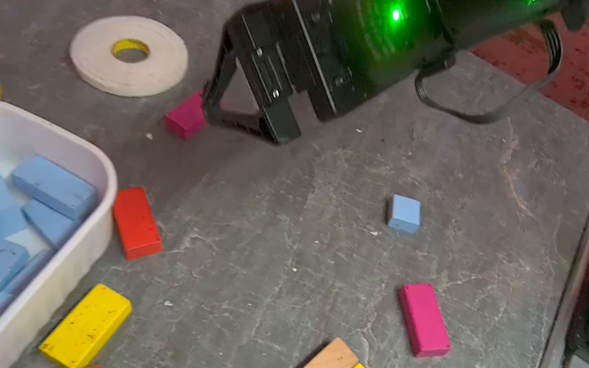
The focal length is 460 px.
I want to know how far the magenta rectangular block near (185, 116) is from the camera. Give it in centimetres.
48.9
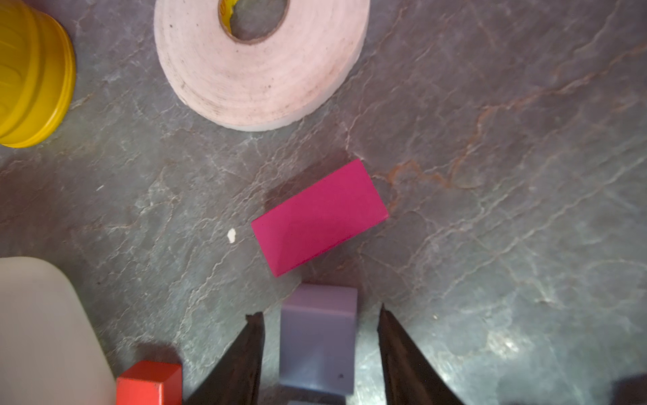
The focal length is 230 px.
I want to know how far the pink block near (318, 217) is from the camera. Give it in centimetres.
10.5
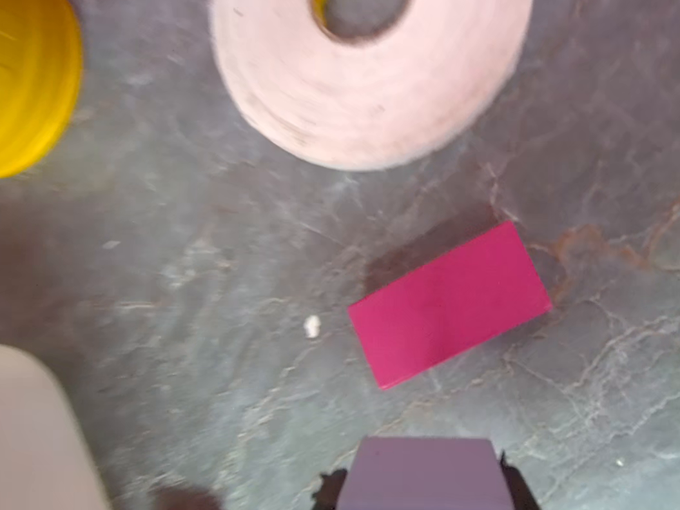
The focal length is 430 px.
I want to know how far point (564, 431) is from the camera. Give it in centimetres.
13.0
